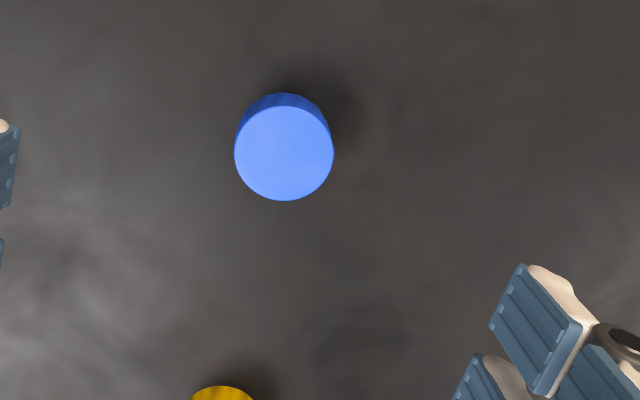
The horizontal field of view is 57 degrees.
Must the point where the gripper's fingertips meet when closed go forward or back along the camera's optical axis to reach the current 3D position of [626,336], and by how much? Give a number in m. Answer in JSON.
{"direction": "back", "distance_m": 0.024}

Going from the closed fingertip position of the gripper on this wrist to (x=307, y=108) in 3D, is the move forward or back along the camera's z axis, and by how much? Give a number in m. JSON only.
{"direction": "forward", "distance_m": 0.112}

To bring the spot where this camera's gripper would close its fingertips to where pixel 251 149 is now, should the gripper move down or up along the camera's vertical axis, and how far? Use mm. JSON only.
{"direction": "up", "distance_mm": 43}

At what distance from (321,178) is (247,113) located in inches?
1.74

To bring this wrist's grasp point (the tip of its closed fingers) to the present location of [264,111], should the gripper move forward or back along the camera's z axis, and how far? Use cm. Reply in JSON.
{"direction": "forward", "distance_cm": 10.5}

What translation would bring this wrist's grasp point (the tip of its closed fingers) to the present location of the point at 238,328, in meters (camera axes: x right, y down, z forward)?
(-0.030, 0.050, 0.176)

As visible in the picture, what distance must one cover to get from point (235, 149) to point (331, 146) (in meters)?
0.042

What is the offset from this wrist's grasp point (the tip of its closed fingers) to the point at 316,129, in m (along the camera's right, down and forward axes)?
(0.013, -0.051, 0.110)

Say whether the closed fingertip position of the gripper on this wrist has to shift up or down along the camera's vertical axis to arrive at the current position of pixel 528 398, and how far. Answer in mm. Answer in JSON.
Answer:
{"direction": "down", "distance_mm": 28}

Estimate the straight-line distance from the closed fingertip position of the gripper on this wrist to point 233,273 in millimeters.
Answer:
168

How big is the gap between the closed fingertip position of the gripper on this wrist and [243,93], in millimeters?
149

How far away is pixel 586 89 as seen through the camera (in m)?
0.287

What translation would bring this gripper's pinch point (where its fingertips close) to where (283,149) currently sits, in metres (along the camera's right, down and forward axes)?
(-0.001, -0.043, 0.112)

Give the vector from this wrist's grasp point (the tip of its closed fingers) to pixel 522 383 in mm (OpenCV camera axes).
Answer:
(66, 26, 4)

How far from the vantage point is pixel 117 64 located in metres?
0.267

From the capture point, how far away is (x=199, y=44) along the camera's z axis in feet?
0.875

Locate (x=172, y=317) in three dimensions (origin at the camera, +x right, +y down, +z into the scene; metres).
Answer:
(-0.079, 0.063, 0.318)

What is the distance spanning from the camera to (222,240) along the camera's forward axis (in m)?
0.303

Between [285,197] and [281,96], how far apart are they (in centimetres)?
4.6

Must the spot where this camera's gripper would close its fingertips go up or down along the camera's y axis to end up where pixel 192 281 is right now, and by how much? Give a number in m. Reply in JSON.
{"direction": "down", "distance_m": 0.022}
